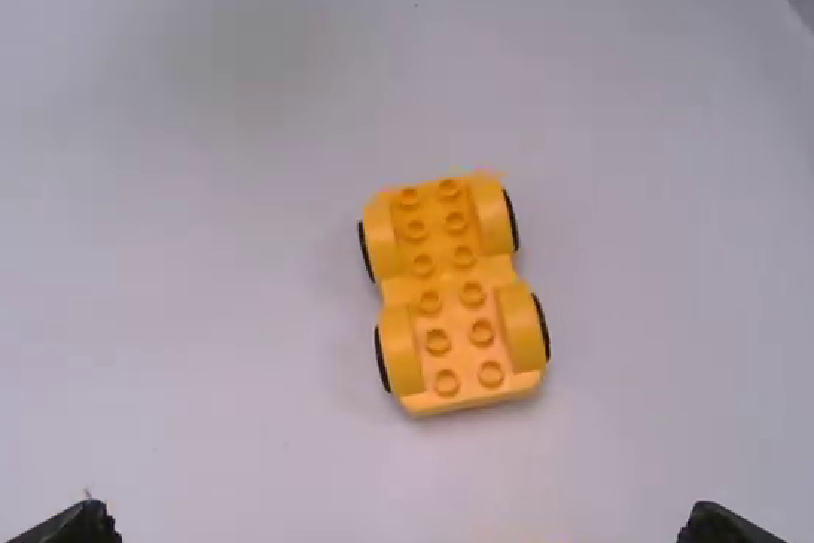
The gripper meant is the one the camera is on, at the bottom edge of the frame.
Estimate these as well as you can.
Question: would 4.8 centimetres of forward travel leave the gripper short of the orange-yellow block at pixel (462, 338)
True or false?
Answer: true

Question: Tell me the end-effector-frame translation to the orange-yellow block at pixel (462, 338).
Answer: right 2.5 centimetres, then down 2.4 centimetres, then forward 11.8 centimetres

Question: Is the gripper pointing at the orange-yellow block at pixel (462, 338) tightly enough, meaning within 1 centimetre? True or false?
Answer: false

